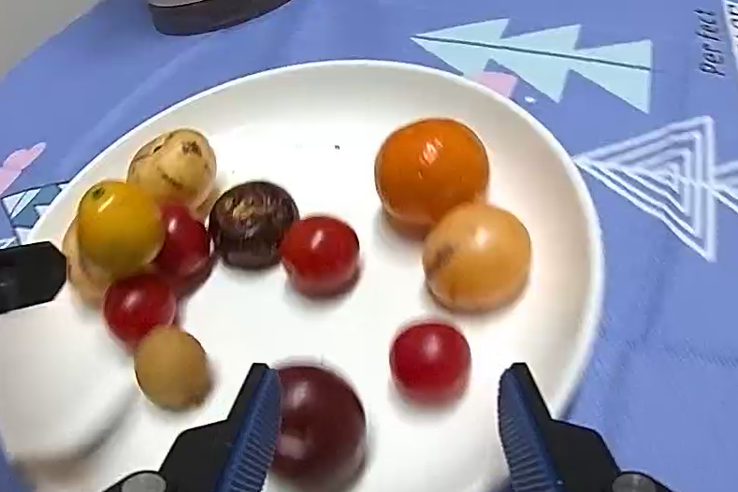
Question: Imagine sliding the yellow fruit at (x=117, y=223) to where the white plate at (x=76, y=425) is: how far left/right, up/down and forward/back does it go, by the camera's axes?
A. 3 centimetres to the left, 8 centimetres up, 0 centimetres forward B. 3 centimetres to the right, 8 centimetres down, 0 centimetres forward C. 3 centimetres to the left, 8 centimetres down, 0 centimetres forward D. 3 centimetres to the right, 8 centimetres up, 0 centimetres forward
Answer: C

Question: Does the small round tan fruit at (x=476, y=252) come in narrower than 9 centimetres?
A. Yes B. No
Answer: A

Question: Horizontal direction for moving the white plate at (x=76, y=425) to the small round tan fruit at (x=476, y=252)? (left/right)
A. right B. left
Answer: A

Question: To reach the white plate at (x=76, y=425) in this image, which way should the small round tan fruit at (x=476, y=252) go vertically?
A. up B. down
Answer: B

